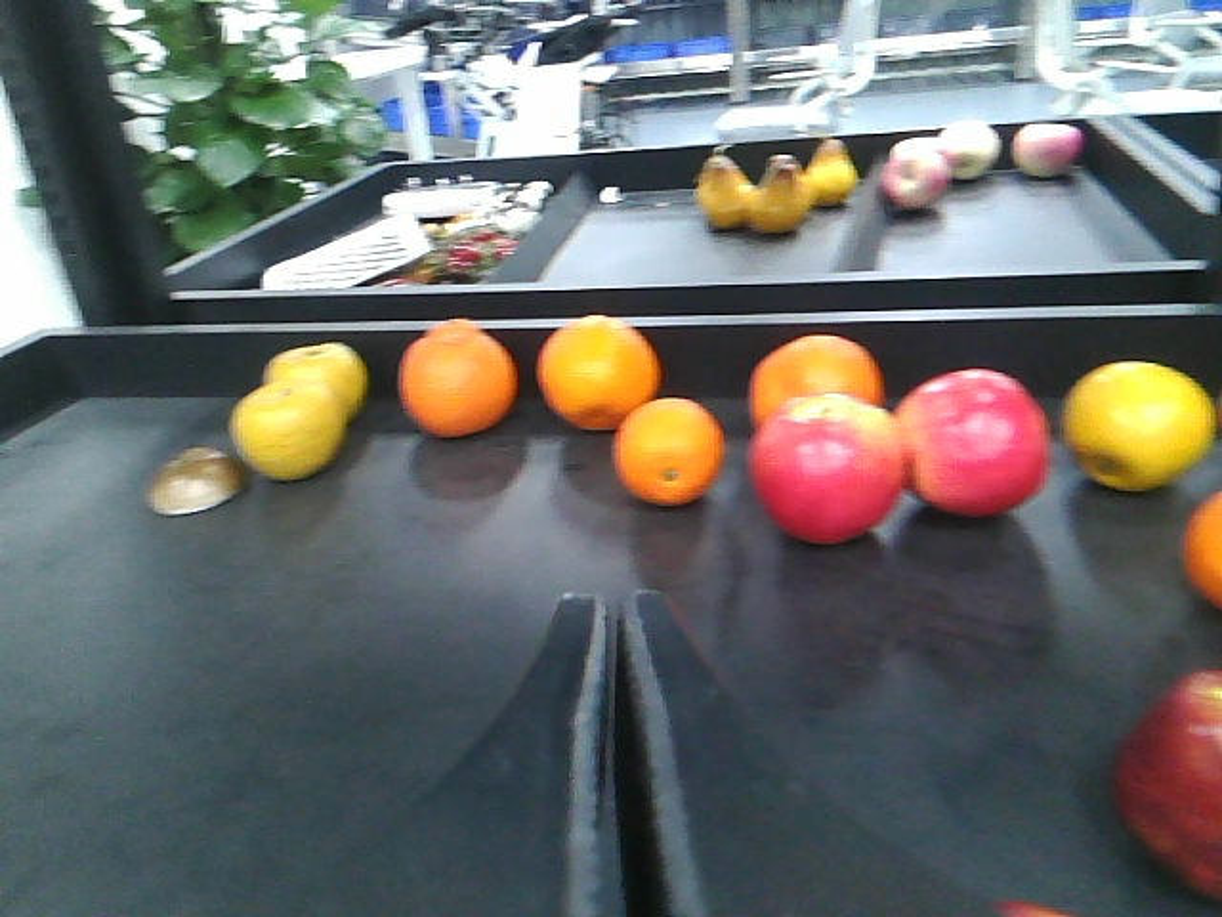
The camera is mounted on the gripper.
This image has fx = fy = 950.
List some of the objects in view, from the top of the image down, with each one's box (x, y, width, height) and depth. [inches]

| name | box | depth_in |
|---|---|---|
| red apple | [938, 120, 64, 61] | 53.1 |
| red apple | [1012, 122, 73, 56] | 51.9 |
| red apple | [880, 138, 71, 72] | 48.7 |
| yellow pear | [804, 138, 55, 68] | 52.1 |
| yellow pear | [695, 147, 59, 82] | 50.1 |
| yellow pear | [747, 155, 63, 80] | 48.0 |
| orange fruit | [537, 315, 124, 115] | 29.0 |
| orange fruit | [399, 319, 118, 118] | 30.2 |
| orange fruit | [748, 334, 136, 92] | 26.4 |
| yellow apple | [263, 342, 106, 78] | 32.2 |
| yellow apple | [1062, 361, 154, 130] | 23.2 |
| red apple | [895, 369, 155, 149] | 22.3 |
| yellow apple | [229, 382, 117, 99] | 28.8 |
| red apple | [748, 394, 157, 150] | 22.2 |
| orange fruit | [613, 397, 113, 109] | 24.8 |
| red apple | [1115, 671, 107, 231] | 13.8 |

